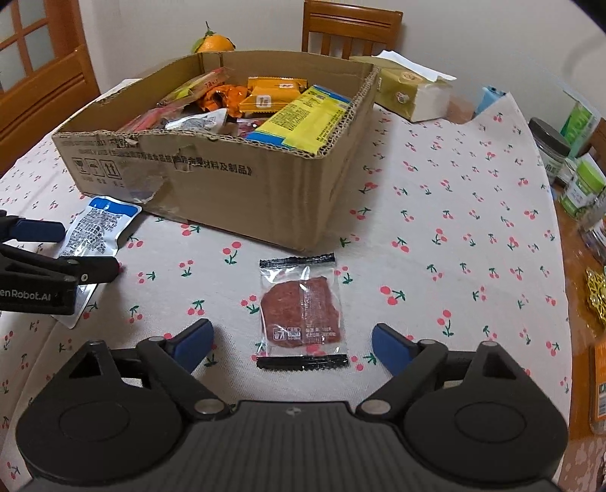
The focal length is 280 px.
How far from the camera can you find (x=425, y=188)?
23.3 cm

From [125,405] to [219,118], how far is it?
235 mm

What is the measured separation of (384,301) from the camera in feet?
0.548

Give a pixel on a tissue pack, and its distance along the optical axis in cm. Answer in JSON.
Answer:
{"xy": [412, 92], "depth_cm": 28.2}

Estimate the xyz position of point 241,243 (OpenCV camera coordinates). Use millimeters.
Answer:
(-35, -11, 191)

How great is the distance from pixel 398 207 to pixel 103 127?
11.72 inches

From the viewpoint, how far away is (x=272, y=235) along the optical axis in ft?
0.577

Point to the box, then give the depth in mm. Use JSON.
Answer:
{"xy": [235, 181], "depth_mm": 148}

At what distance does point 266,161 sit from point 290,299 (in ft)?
0.263

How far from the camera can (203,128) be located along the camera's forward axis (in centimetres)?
20.7

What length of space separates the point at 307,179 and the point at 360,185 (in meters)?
0.114

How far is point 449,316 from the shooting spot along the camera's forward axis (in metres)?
0.160

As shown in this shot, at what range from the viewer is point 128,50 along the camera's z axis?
115.2 cm

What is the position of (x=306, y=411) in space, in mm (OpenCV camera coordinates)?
(3, 33, 56)

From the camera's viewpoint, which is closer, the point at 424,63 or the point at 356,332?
the point at 356,332

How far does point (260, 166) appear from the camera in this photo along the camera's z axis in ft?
0.440

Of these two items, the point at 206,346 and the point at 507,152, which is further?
the point at 507,152

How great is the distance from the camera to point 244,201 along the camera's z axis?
0.159 meters

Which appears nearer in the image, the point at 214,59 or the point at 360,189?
the point at 360,189
